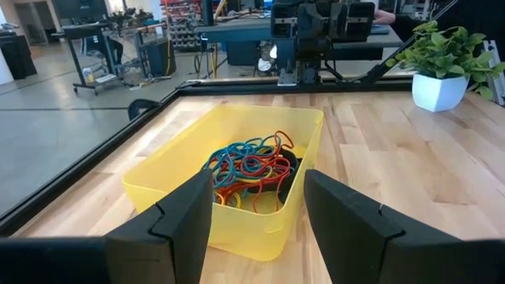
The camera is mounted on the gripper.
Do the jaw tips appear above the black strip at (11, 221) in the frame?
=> yes
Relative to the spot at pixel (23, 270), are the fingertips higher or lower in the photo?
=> higher
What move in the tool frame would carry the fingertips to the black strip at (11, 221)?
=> 25.9 centimetres left, 14.1 centimetres down, 15.5 centimetres forward
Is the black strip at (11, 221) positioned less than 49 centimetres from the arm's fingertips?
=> yes
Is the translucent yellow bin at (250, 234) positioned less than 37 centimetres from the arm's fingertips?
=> yes
